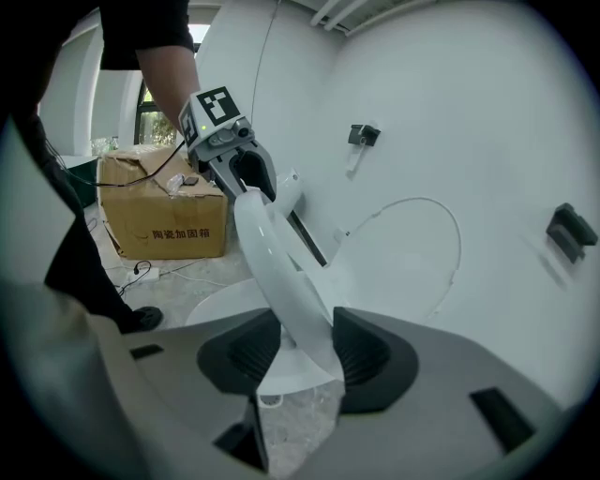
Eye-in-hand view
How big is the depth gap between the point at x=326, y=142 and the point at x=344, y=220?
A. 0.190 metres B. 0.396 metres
A.

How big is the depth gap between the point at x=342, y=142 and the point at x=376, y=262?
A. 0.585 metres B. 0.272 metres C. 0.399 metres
A.

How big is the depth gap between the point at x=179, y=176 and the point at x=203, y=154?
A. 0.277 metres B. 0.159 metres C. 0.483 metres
C.

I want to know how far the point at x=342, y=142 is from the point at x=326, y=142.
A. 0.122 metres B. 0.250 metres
B.

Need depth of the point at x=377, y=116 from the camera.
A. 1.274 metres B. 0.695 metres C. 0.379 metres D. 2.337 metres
B.

